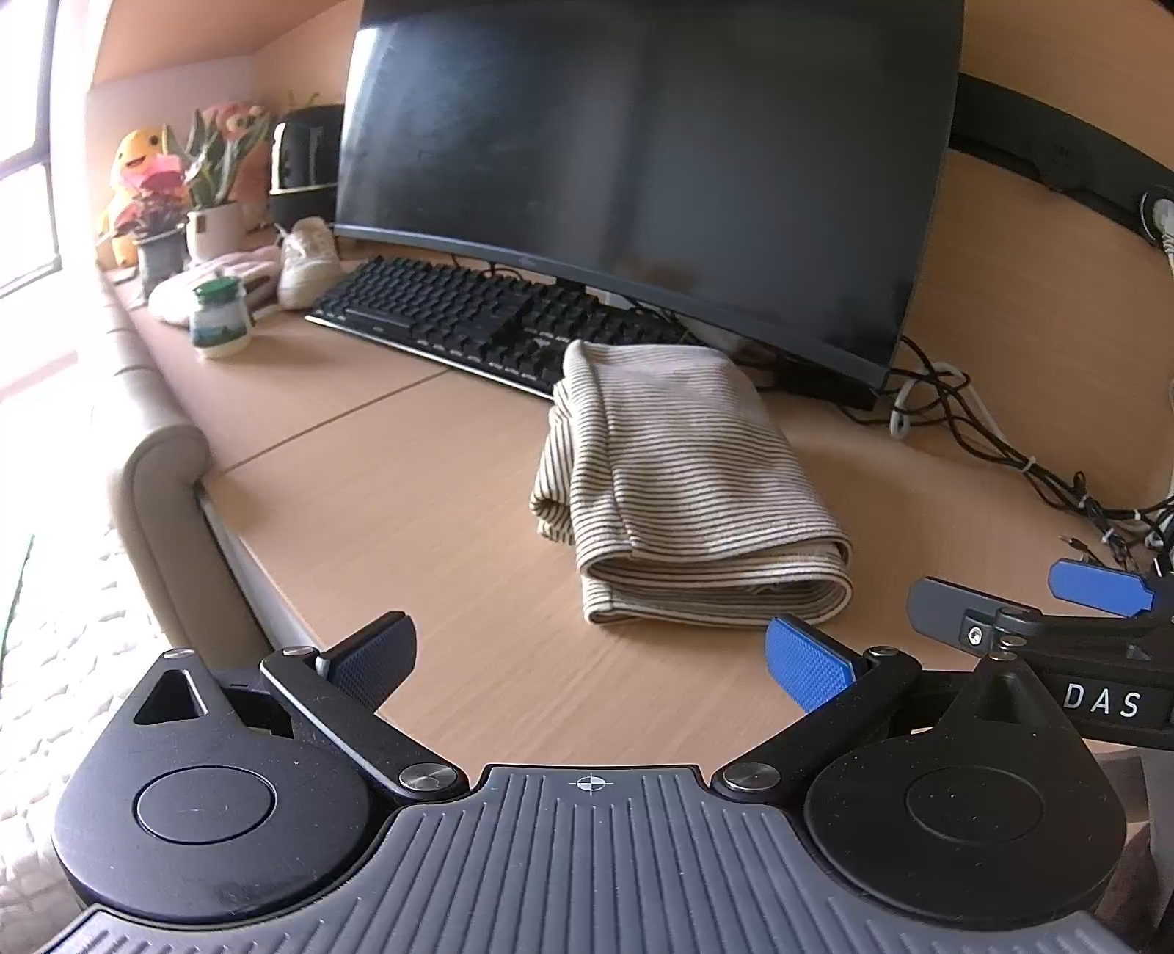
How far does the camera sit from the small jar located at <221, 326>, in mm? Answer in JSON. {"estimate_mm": 492}
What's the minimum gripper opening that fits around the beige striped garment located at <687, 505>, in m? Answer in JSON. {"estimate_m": 0.164}
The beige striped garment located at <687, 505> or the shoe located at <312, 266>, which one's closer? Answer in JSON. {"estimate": "beige striped garment"}
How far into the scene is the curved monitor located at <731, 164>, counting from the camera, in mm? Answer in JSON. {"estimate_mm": 361}
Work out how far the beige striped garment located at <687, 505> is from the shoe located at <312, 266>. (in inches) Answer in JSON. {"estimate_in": 22.8}
